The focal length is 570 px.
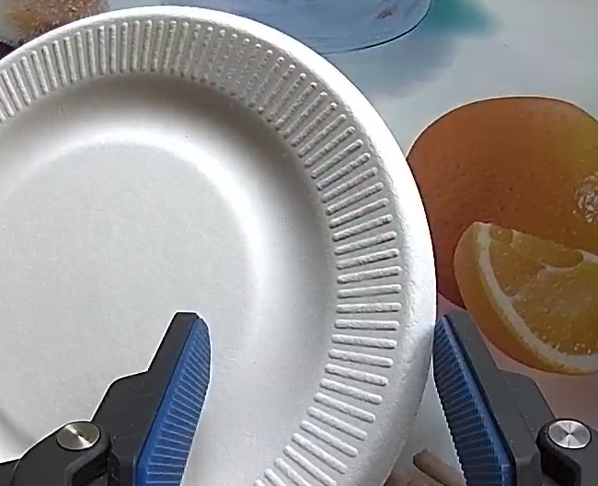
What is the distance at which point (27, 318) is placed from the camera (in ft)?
0.51

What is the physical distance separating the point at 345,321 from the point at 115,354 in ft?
0.21

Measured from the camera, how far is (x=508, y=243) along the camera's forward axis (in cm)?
13.9

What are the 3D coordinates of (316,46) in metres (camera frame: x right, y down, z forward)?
(0.005, -0.062, 0.173)

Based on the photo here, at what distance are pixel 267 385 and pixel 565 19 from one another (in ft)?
0.45

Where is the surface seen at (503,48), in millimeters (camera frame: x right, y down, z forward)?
(62, -58, 155)

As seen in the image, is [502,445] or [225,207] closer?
[502,445]

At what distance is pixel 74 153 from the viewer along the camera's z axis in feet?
0.54

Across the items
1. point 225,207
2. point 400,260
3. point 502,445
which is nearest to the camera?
point 502,445

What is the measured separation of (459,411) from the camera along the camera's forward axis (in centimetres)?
9.8

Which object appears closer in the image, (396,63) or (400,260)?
(400,260)

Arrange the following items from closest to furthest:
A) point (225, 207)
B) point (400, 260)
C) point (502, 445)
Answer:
point (502, 445), point (400, 260), point (225, 207)

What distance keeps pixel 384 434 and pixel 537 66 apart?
11.2 centimetres

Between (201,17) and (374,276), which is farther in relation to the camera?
(201,17)

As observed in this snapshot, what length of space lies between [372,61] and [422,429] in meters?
0.11

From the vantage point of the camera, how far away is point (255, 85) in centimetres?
14.6

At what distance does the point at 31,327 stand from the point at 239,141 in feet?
0.27

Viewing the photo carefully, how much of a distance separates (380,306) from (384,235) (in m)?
0.02

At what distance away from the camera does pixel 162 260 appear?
0.488 feet

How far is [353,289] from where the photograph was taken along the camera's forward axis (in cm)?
12.9

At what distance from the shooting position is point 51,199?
0.16 metres

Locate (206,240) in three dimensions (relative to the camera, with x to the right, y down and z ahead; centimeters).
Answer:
(-2.4, 0.0, 14.7)

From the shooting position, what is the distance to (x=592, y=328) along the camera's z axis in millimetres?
126
